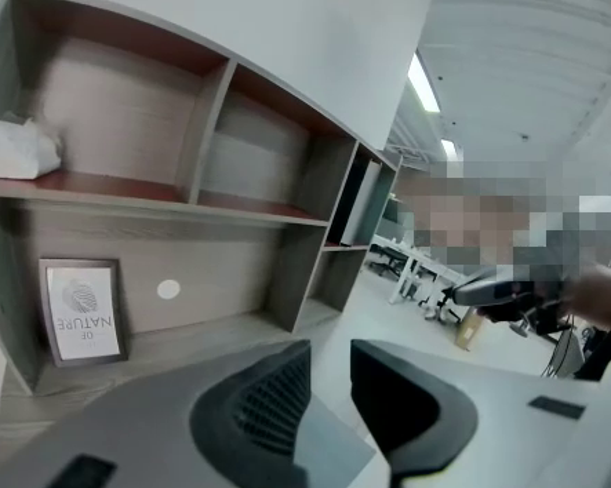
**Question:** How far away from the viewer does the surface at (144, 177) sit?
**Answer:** 31.4 cm

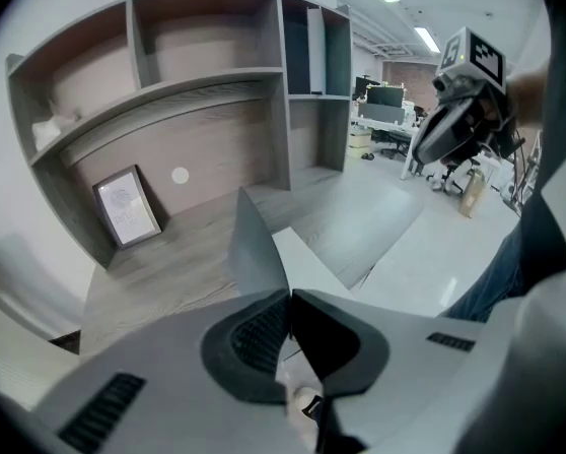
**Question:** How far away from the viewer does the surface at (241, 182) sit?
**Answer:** 51.8 cm

